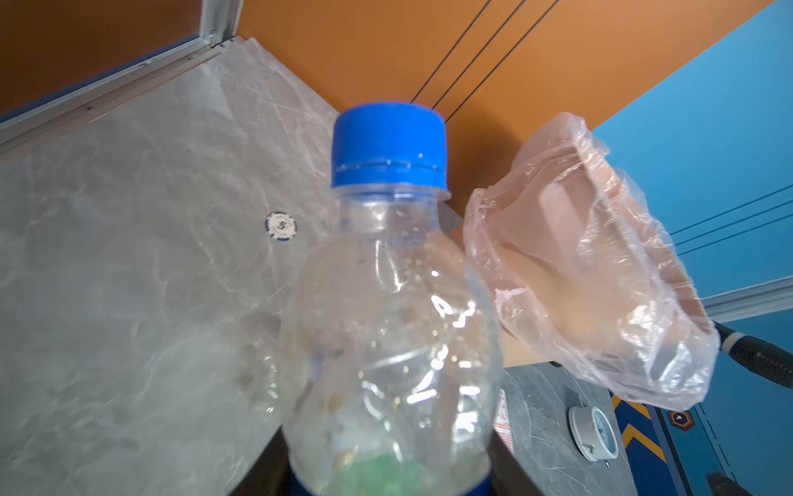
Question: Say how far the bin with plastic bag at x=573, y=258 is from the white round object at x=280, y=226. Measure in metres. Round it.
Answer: 0.33

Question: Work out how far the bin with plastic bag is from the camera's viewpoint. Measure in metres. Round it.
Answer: 0.22

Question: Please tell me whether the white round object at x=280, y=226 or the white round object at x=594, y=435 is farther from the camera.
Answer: white round object at x=594, y=435

